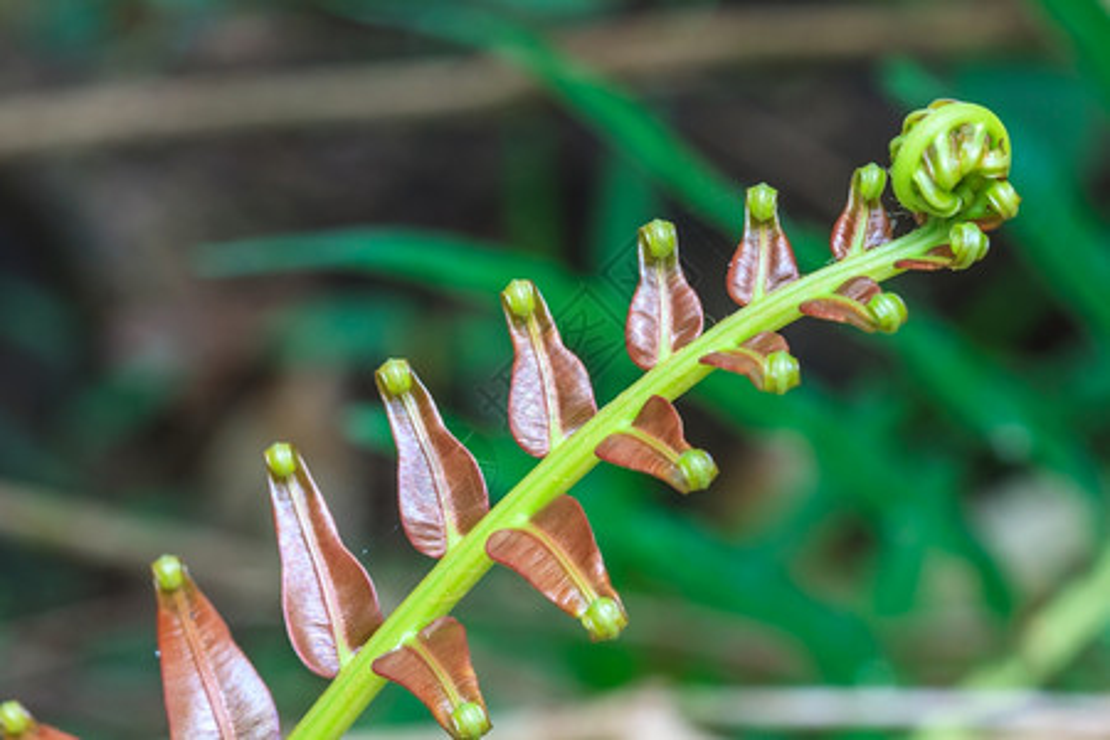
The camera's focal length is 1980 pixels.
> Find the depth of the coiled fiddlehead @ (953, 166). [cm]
25.2
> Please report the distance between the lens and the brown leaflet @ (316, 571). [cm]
26.7
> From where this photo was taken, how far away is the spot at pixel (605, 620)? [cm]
24.9
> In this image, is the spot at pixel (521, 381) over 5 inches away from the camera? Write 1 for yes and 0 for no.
1
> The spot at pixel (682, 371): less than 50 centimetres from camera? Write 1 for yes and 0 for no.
1
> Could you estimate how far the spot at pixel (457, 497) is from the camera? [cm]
26.5
